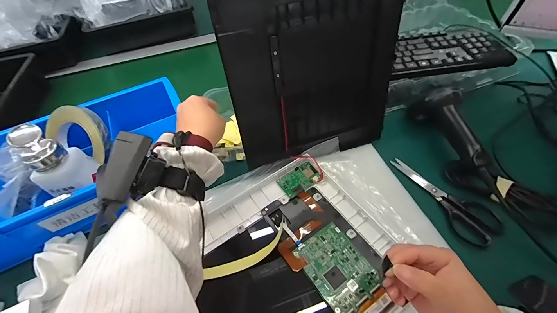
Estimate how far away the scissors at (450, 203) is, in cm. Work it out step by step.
Edge pixels: (396, 157), (486, 247)
Real size parallel to the image plane ≈ 19.4 cm
Size in the image = √((486 − 396)² + (247 − 157)²) = 127 px
Focal length ≈ 250 px
Depth = focal length × real size / size in the image = 250 × 19.4 / 127 = 38.2 cm
